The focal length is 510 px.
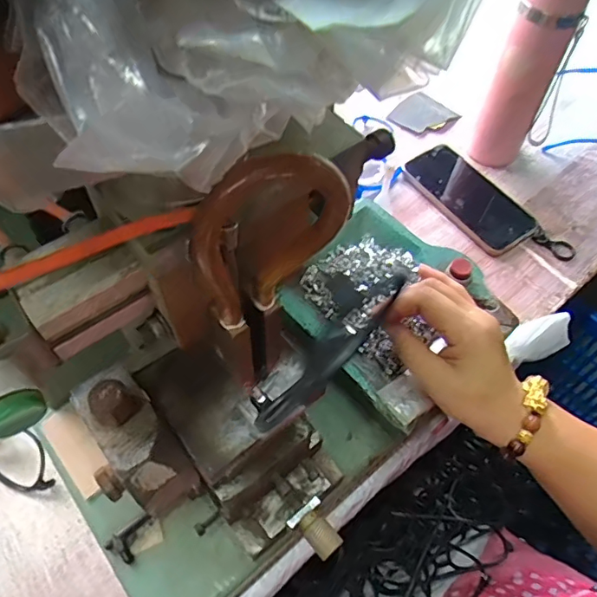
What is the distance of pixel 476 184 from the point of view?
61.2cm

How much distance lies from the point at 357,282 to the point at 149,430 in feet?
0.83

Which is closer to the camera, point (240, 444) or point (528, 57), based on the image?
point (240, 444)

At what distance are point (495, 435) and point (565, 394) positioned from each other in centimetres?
87.9

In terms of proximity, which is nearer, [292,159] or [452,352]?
[292,159]

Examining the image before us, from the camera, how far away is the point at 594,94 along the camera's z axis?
72.1 centimetres

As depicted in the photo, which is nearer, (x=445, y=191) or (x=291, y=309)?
(x=291, y=309)

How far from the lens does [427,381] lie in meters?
0.37

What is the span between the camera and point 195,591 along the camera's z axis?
34.7 cm

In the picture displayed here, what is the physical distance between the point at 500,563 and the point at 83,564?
374 mm

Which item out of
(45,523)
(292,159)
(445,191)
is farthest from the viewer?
(445,191)

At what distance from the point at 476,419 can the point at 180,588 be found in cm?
23.5

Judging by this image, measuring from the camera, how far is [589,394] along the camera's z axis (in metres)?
1.07

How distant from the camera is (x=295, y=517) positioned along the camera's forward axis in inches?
13.32

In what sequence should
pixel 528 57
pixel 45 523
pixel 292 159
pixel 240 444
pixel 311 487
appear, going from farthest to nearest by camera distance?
pixel 528 57 → pixel 45 523 → pixel 311 487 → pixel 240 444 → pixel 292 159

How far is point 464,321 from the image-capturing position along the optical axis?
35.2 cm

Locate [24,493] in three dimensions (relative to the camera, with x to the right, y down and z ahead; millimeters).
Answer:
(-221, 157, 419)

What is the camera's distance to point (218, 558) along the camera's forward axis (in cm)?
36.0

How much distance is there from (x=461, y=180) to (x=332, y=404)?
13.56 inches

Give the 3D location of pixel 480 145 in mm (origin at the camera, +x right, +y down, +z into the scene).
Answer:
(236, -199, 652)

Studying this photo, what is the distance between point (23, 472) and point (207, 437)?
0.25 metres

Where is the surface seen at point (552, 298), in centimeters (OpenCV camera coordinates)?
(26.7, 0.0, 53.1)

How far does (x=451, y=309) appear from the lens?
356 millimetres
